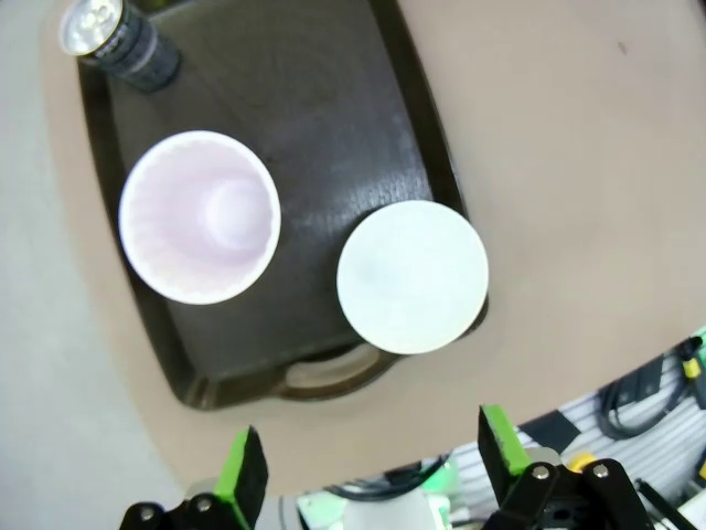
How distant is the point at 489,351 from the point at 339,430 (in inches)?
6.27

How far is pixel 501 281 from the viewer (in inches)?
13.55

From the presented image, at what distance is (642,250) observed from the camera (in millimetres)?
348

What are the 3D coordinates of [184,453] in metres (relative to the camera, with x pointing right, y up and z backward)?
(-0.172, -0.186, -0.356)

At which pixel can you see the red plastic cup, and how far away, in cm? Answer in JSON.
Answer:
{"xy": [200, 215], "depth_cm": 31.0}

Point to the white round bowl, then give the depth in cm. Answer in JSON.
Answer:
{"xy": [410, 277], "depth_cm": 28.8}

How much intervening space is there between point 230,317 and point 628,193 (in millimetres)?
406

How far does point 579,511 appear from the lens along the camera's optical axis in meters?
0.074

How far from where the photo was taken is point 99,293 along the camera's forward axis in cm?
32.5

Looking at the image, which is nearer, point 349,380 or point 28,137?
point 349,380

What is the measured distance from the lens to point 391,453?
14.44 inches

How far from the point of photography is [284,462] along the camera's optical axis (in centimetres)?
36.3

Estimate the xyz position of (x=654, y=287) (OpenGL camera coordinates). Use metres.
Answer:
(0.336, -0.018, -0.356)

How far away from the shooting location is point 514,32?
30.7 cm

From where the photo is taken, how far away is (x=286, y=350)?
340 mm

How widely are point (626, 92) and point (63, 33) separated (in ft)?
1.637

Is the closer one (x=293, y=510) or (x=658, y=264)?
(x=658, y=264)

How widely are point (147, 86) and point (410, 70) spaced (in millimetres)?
220

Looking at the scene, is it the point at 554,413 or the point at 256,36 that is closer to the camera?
the point at 256,36
